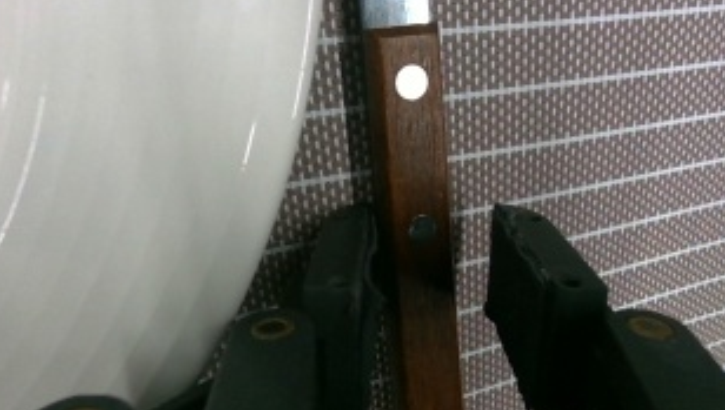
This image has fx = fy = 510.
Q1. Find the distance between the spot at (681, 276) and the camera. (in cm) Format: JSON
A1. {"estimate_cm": 14.2}

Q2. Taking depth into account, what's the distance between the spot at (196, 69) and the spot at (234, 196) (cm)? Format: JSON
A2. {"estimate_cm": 1.5}

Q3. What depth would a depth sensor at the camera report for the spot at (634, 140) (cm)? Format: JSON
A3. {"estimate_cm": 12.0}

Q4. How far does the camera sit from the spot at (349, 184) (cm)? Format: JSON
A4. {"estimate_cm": 10.3}

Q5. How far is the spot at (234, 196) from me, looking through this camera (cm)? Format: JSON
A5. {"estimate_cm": 6.3}

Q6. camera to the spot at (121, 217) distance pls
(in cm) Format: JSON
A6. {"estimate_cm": 6.6}

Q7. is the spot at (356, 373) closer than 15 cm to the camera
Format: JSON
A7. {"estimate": true}

